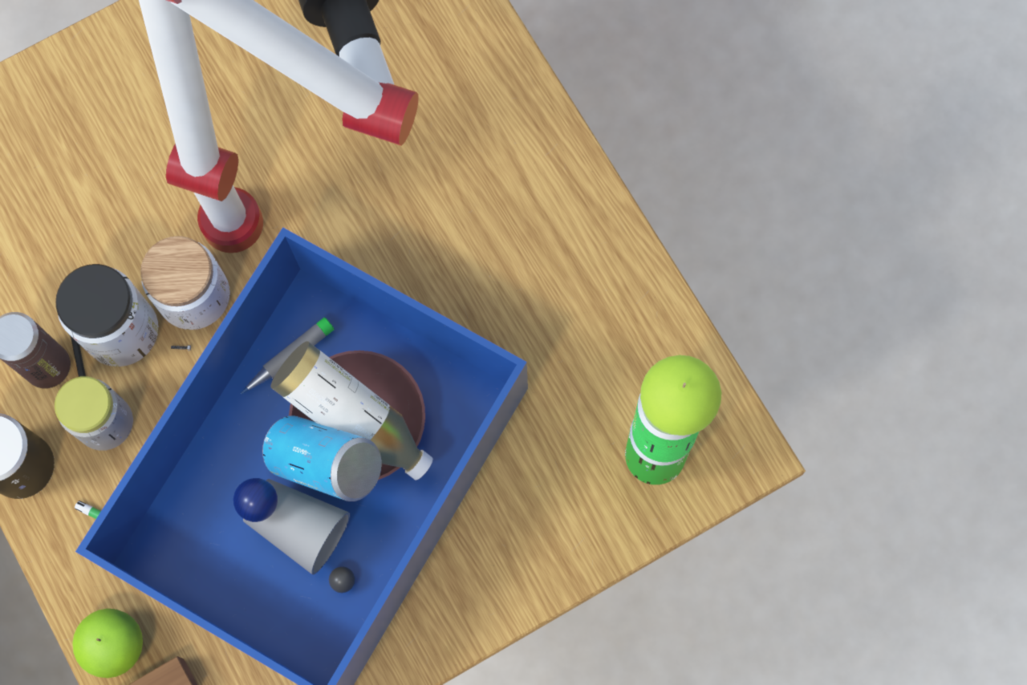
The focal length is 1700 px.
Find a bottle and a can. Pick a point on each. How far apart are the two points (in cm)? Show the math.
Bottle: pixel (347, 407), depth: about 175.5 cm
Can: pixel (322, 458), depth: about 171.5 cm
Gap in the image plane: about 5.5 cm
Depth gap = 175.5 - 171.5 = 4.0 cm
Straight-line distance = sqrt(gap in the image plane^2 + depth gap^2) = sqrt(5.5^2 + 4.0^2) = 6.8 cm
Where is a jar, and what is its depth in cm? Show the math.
Position in the image: (107, 314)
Opposite edges: (78, 343), (135, 286)
Apparent size = sqrt((135 - 78)^2 + (343 - 286)^2) = 81 px
Actual size: about 8.4 cm
Distance from the camera = focal length * actual size / apparent size = 1700 * 8.4 / 81 = 176.3 cm
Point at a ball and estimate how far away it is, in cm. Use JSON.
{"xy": [342, 579], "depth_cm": 181.0}
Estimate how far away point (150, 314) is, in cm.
187.6
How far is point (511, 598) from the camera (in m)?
1.832
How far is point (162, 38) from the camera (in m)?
1.531
